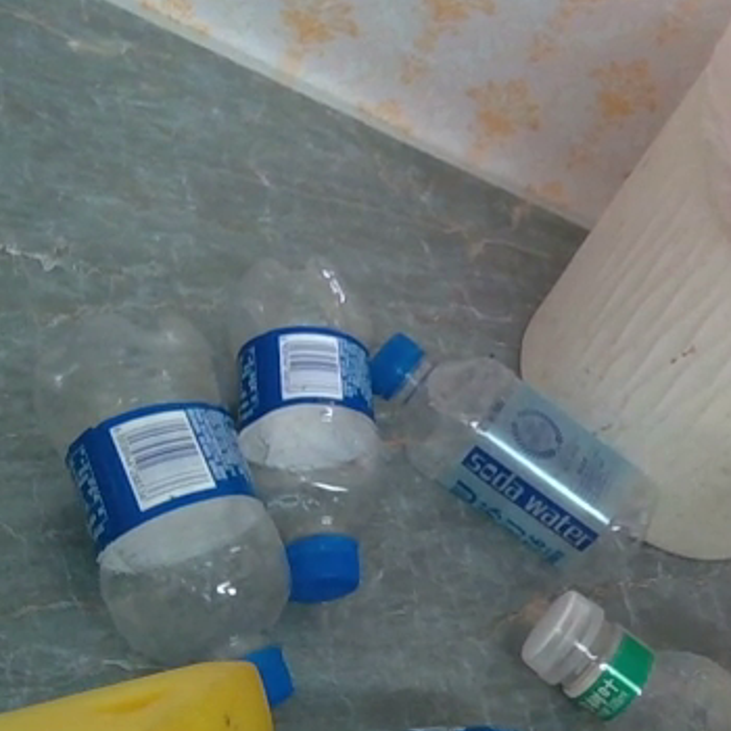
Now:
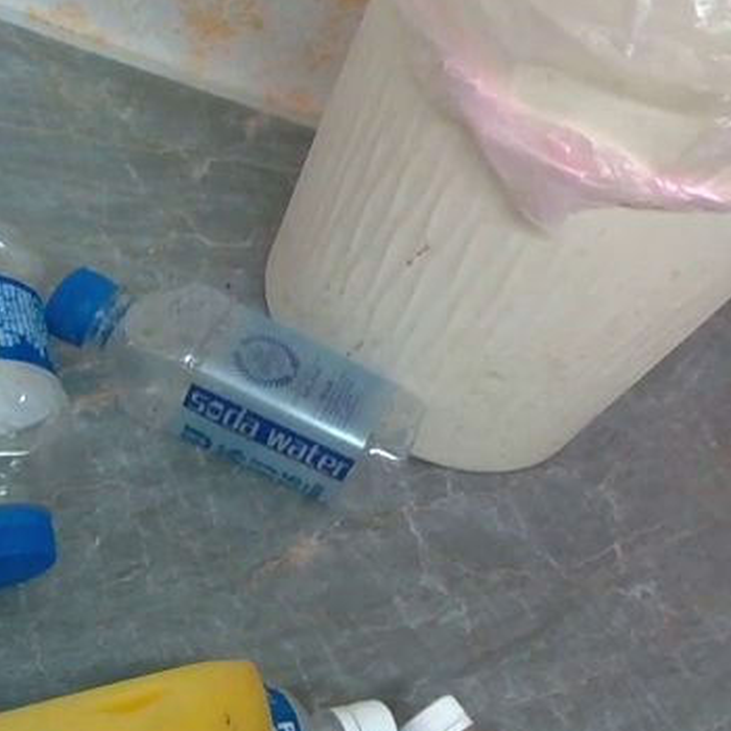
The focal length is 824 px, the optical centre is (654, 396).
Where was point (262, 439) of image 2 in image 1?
[521, 503]
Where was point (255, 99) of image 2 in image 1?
[518, 187]
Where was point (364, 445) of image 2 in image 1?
[609, 522]
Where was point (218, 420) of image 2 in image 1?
[488, 481]
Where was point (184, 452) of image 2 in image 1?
[450, 503]
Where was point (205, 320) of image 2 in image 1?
[492, 391]
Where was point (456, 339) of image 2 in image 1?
[700, 434]
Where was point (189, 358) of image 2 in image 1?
[476, 423]
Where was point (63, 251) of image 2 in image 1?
[375, 313]
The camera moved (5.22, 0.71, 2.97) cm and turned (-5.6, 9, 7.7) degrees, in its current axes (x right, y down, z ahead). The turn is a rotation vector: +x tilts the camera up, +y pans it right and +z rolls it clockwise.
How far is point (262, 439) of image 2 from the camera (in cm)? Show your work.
In image 1: (521, 503)
Lens distortion: small
Corrected for the turn = (521, 503) rotated by (5.6, -9, -7.7) degrees = (397, 451)
Parallax in x = 397 − 262 = 135 px
Pixels from centre = 397 − 654 = -257 px
Depth = (focal length × move right − pixels from centre × move ahead) ÷ parallax = (824 × 5.22 − (-257) × 2.97) ÷ 135 = (4301.28 − (-763.29)) ÷ 135 = 5064.57 ÷ 135 = 37.5 cm
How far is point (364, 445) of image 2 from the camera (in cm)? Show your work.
In image 1: (609, 522)
Lens distortion: small
Corrected for the turn = (609, 522) rotated by (5.6, -9, -7.7) degrees = (491, 456)
Parallax in x = 491 − 364 = 127 px
Pixels from centre = 491 − 654 = -163 px
Depth = (focal length × move right − pixels from centre × move ahead) ÷ parallax = (824 × 5.22 − (-163) × 2.97) ÷ 127 = (4301.28 − (-484.11)) ÷ 127 = 4785.39 ÷ 127 = 37.7 cm
